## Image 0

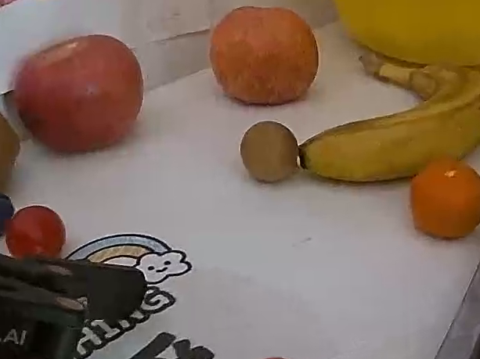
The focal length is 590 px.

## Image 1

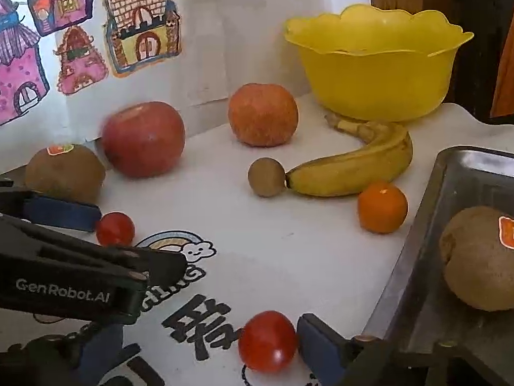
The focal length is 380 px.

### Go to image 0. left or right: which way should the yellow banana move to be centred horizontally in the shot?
Left.

